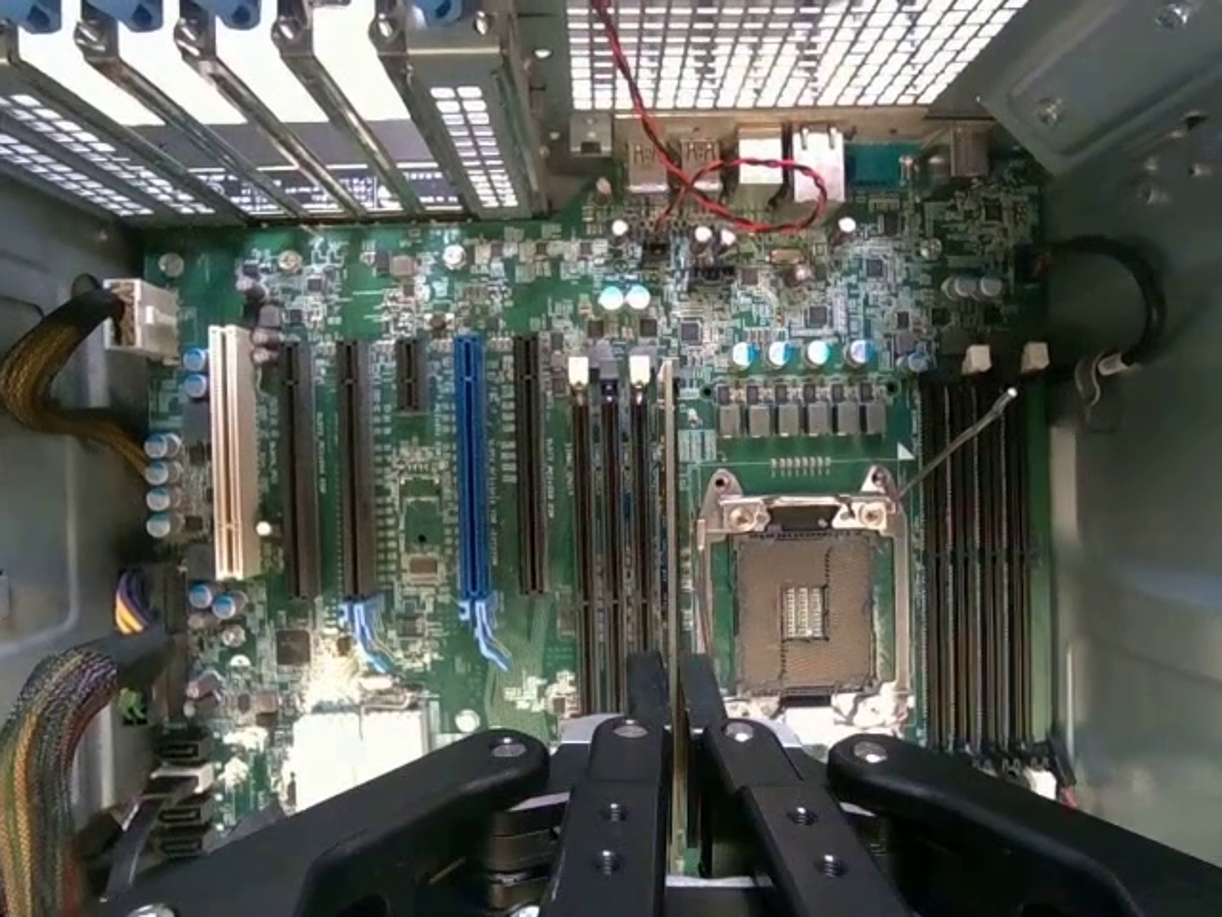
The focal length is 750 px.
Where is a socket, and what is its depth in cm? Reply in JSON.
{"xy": [793, 612], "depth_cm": 26.9}
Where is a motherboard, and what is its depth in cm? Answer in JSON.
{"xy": [422, 537], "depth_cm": 26.8}
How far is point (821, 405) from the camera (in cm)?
26.3
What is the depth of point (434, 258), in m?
0.27
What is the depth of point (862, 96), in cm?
22.6
